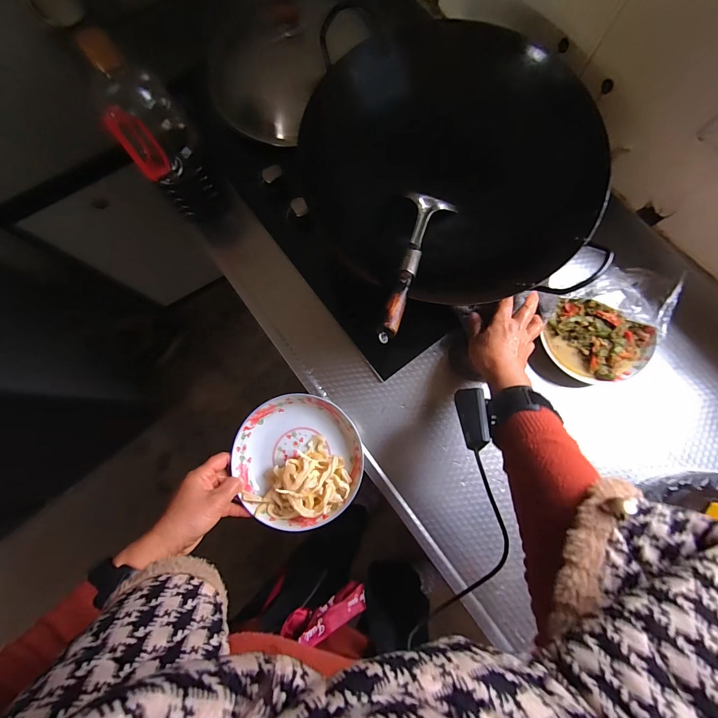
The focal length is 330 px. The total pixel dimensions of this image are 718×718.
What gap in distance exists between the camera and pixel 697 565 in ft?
0.62

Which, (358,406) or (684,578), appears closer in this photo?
(684,578)

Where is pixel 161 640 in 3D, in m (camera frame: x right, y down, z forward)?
(-0.108, 0.154, 0.182)

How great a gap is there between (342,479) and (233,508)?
14.4cm

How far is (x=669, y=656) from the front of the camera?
158 millimetres

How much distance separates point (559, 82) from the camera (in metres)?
0.41

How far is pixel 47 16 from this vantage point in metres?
0.61

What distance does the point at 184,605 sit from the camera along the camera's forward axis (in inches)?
7.93

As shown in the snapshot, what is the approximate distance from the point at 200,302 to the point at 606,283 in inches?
47.62

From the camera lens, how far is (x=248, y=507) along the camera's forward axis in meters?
0.43

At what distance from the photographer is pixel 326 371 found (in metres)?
0.54

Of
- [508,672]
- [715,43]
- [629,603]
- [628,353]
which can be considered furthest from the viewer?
[628,353]

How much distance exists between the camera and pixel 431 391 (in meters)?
0.53

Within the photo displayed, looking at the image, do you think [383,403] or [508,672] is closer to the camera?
[508,672]

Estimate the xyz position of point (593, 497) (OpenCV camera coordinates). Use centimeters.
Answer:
(18.4, 10.8, 26.1)

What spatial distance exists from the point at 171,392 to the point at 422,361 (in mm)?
1085

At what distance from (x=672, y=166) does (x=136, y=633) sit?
0.73 meters

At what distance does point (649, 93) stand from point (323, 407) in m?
0.59

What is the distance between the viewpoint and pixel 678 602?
0.566 ft

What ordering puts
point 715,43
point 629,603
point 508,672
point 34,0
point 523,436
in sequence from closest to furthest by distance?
point 508,672 < point 629,603 < point 523,436 < point 715,43 < point 34,0

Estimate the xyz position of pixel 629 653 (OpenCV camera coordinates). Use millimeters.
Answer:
(130, 142, 160)

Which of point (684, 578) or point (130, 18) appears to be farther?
point (130, 18)

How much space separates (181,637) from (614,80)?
740mm
